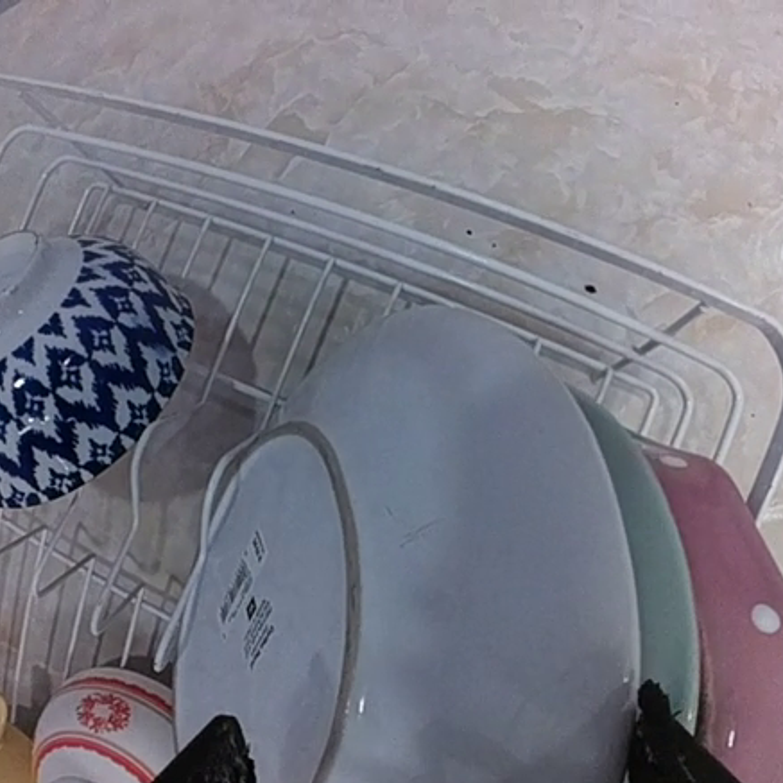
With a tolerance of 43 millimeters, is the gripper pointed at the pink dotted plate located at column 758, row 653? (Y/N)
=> N
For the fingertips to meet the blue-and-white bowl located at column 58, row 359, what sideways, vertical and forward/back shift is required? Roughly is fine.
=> 114 millimeters to the left, 32 millimeters up and 102 millimeters forward in the gripper frame.
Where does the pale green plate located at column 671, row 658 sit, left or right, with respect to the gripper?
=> Looks like right.
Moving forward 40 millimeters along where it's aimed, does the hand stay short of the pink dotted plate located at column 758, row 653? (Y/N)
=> N
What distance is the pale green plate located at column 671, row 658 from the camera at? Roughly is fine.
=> I'd say 105 millimeters.
